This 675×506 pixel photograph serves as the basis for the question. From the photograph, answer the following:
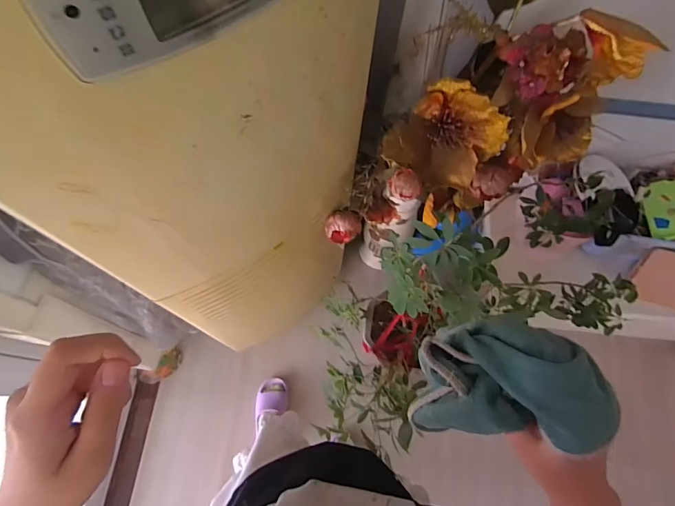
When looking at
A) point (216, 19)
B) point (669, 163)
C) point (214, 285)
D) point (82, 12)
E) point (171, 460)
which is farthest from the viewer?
point (171, 460)

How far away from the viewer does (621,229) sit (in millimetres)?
1028

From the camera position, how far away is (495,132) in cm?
68.8

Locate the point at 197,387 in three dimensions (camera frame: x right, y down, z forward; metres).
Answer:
(-0.478, 0.461, 1.315)

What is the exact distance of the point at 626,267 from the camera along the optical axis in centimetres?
108.8

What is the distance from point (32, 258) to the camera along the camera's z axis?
685 millimetres

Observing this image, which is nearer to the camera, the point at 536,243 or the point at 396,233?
the point at 536,243

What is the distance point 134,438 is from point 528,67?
1.492 metres

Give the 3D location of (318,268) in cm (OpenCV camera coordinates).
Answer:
(-5.6, 4.8, 118.2)

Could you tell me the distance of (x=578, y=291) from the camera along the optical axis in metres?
1.006

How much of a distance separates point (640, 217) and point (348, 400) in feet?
3.215

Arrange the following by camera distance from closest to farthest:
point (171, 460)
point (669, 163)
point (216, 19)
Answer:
point (216, 19)
point (669, 163)
point (171, 460)

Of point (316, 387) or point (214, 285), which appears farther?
point (316, 387)

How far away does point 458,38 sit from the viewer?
2.488 ft

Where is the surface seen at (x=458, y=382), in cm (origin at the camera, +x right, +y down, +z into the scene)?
(9.1, 9.8, 29.0)

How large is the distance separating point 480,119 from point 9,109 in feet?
2.226

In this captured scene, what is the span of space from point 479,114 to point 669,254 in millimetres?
926

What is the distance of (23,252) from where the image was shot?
26.32 inches

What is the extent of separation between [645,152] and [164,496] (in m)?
1.742

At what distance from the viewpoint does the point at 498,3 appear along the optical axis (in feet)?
2.326

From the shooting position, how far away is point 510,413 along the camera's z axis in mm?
274

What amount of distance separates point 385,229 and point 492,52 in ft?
2.106

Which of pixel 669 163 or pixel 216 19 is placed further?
pixel 669 163
